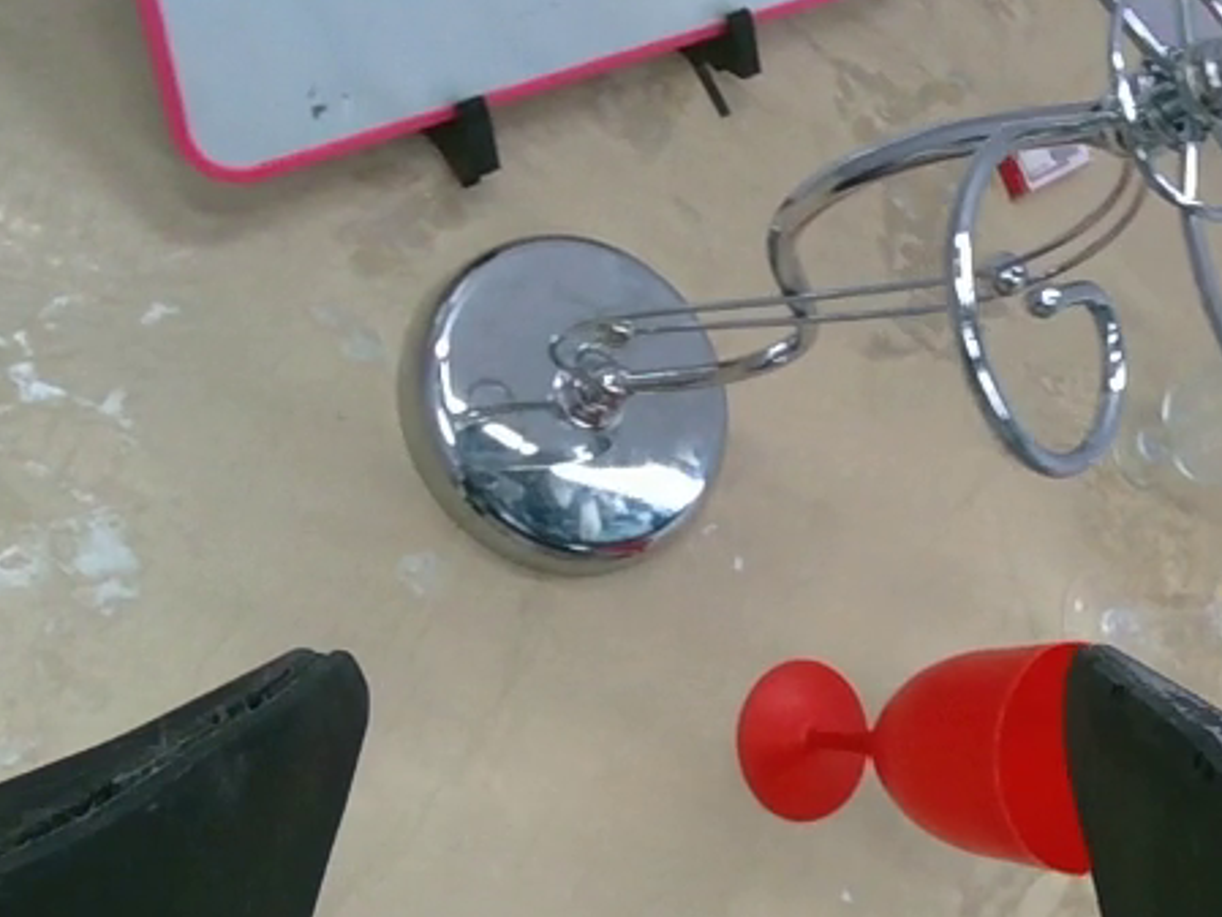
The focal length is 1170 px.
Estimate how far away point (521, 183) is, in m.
0.52
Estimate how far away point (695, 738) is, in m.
0.52
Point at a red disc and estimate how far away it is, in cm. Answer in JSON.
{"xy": [804, 703], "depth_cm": 55.2}
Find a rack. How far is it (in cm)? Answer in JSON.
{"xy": [553, 344], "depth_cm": 49.2}
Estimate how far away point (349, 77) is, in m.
0.43
